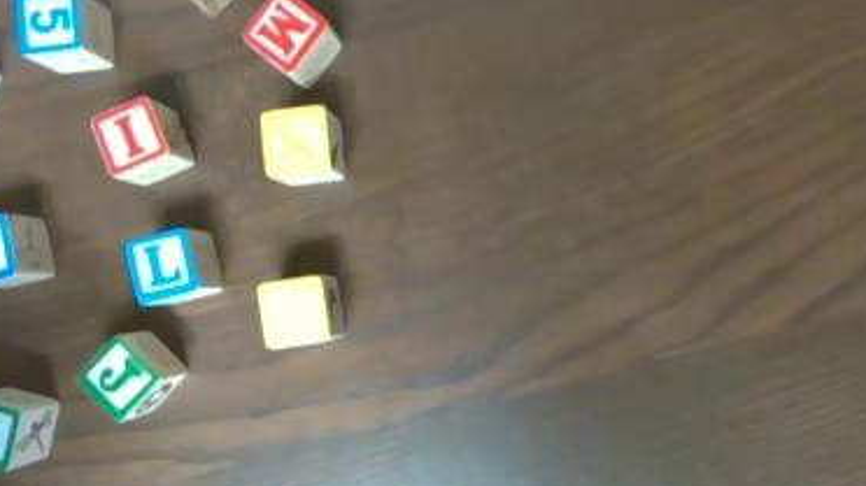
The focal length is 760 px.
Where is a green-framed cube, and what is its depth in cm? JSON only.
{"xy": [136, 373], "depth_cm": 35.1}
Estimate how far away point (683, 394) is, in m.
0.371
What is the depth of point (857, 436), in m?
0.368
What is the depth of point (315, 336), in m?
0.346
